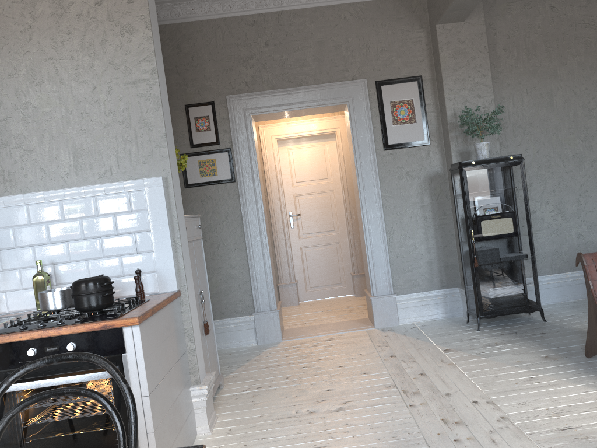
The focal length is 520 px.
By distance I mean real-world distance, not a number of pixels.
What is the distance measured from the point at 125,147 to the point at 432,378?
242 cm

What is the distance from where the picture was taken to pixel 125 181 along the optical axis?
294 cm

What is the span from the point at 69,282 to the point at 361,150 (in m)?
2.93

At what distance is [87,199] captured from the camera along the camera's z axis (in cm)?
293

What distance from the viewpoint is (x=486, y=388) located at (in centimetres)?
316

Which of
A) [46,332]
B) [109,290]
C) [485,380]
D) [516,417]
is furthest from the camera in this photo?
[485,380]

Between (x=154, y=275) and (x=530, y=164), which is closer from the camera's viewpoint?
(x=154, y=275)

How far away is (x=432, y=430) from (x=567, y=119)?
12.0 feet

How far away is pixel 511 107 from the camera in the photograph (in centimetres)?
504

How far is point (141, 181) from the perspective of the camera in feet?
9.64

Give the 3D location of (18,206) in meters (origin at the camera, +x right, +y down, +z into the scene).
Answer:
(-1.71, -0.10, 2.92)

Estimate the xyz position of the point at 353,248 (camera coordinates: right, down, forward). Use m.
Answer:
(0.43, 0.33, 6.83)

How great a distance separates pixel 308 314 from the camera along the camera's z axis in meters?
6.12

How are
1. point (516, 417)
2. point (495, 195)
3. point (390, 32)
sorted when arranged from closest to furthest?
point (516, 417), point (495, 195), point (390, 32)

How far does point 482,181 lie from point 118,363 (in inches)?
129

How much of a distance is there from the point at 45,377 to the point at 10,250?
1024 mm

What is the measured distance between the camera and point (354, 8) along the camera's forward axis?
496 centimetres

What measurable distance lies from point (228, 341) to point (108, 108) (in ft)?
8.92

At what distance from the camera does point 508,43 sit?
503 centimetres

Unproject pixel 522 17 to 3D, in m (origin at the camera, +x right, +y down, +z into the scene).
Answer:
(1.96, -2.01, 5.03)

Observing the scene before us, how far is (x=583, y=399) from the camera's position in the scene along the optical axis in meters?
2.82

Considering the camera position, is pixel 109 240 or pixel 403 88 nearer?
pixel 109 240
